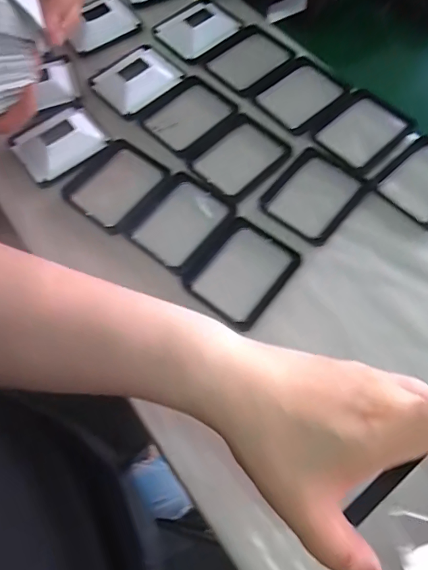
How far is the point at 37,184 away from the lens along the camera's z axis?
0.380 metres

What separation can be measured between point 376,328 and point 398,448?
148 mm

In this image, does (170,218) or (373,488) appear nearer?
(373,488)

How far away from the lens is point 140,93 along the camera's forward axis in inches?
16.21

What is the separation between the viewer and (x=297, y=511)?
0.591ft

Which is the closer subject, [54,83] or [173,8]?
[54,83]

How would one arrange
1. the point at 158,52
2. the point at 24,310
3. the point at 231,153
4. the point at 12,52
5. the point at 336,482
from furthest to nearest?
the point at 158,52 > the point at 231,153 > the point at 12,52 > the point at 24,310 > the point at 336,482

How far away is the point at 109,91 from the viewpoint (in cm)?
41.3

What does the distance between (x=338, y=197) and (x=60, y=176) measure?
0.812 ft

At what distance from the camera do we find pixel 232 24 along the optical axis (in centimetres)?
46.3

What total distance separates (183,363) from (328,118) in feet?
1.019

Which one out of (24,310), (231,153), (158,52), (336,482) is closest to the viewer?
(336,482)

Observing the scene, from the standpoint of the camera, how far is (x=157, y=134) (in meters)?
0.403

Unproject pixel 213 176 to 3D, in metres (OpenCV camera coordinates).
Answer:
(-0.001, -0.099, 0.383)

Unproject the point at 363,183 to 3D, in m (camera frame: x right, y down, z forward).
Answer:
(0.131, -0.089, 0.369)

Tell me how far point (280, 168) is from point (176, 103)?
12.9 centimetres

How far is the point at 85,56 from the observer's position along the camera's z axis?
452 mm

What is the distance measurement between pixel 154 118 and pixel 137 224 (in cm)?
12.2

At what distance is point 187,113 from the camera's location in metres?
0.412

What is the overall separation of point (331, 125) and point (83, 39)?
0.895 feet

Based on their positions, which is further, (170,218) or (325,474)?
(170,218)

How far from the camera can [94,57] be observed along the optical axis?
1.477ft

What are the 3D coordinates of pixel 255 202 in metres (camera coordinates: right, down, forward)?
(0.036, -0.071, 0.364)
